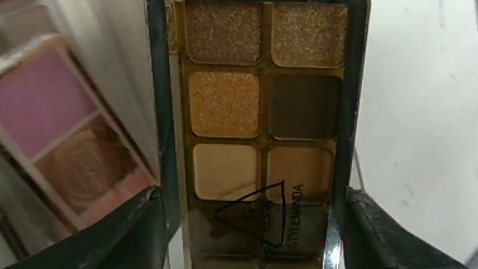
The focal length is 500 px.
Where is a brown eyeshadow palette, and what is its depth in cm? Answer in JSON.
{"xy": [259, 52], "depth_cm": 12.1}
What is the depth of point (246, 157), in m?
0.135
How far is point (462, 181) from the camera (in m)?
0.470
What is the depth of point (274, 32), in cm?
11.9
